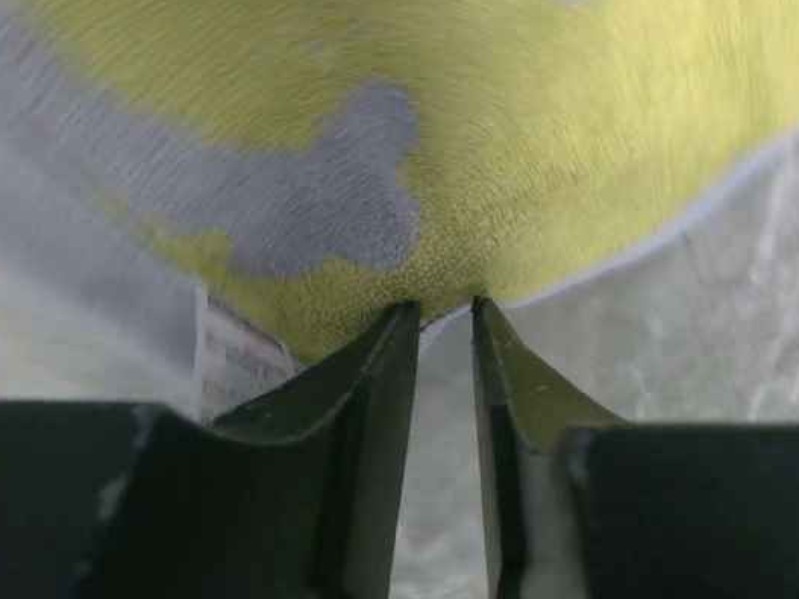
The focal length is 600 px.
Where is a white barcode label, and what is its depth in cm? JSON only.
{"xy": [241, 363], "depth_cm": 15.1}
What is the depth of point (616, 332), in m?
0.199
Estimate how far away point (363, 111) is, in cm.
13.5
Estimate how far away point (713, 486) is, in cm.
3.2
